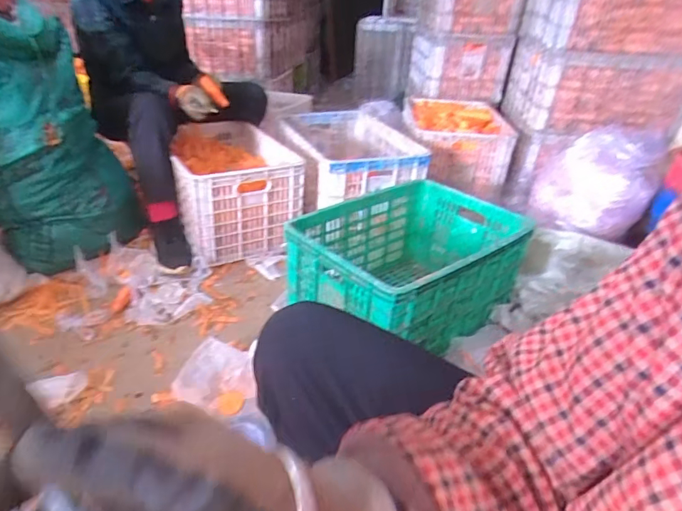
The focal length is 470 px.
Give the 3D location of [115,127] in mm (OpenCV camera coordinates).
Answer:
(-704, -400, 1415)

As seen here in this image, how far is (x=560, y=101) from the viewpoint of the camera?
1.645 metres

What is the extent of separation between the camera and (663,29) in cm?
154.7

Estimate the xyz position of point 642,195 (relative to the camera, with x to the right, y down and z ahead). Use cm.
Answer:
(73.8, -14.7, 123.1)

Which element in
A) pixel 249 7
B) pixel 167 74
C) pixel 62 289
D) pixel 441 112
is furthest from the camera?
pixel 249 7

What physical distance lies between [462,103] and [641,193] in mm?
964

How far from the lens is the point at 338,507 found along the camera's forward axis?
21.1 cm

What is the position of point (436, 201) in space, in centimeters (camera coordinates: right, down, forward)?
(25.5, -14.7, 130.6)

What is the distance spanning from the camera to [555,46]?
1586mm

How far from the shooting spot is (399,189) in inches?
50.03

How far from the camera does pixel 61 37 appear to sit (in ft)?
3.826

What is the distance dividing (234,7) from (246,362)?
2023 millimetres

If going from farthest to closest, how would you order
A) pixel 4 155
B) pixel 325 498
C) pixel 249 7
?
1. pixel 249 7
2. pixel 4 155
3. pixel 325 498

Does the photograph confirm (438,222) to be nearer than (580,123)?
Yes

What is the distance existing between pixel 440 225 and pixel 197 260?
688mm

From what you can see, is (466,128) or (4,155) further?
(466,128)

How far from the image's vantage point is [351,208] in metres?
1.168

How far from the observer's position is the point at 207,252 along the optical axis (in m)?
1.303

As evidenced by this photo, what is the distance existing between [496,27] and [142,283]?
65.66 inches

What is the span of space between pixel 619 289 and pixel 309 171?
113.3cm

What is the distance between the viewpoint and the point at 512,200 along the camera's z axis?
1763mm

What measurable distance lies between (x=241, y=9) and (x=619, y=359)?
2483 mm

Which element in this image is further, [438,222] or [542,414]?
[438,222]
